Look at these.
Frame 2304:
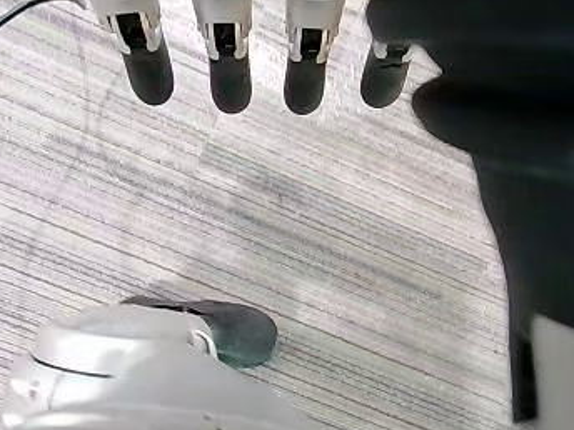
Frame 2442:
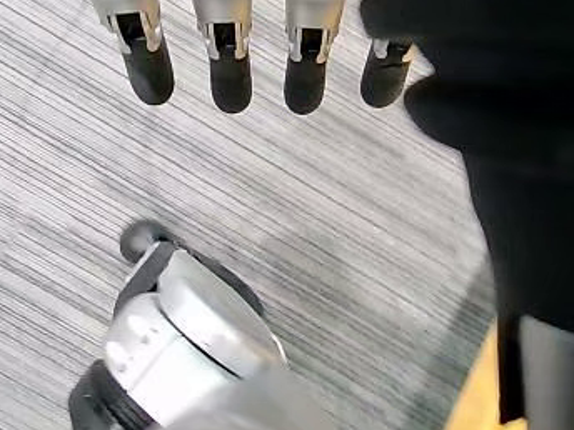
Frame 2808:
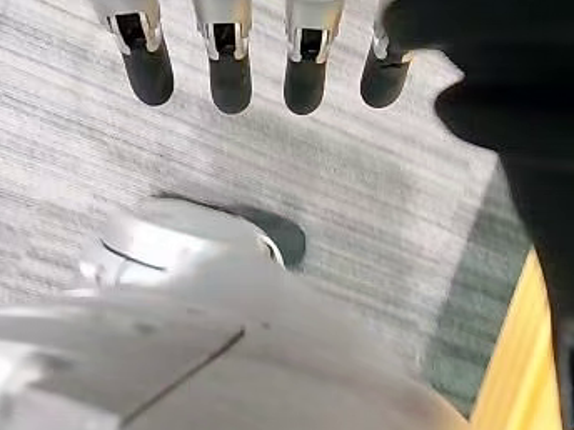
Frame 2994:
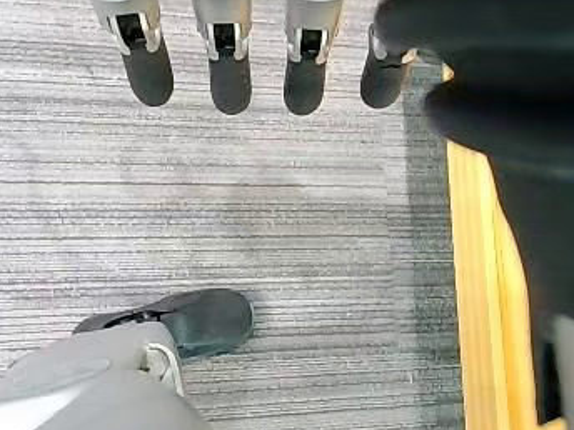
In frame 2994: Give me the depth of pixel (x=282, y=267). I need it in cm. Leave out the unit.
58.5
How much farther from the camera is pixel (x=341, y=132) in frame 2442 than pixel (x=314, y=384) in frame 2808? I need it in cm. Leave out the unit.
51.6
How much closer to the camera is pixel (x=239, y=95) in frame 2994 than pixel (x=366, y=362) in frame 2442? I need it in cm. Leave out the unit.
39.2
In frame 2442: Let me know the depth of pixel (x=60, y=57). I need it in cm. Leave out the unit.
58.8
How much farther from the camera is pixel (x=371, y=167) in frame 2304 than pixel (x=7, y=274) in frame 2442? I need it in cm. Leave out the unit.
10.1
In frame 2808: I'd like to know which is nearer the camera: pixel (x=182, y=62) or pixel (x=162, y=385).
pixel (x=162, y=385)
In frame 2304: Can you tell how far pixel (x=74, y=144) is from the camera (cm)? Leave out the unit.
58.9
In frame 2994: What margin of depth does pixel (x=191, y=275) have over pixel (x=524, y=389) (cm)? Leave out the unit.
15.6
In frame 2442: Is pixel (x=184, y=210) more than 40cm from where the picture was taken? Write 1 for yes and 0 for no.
1
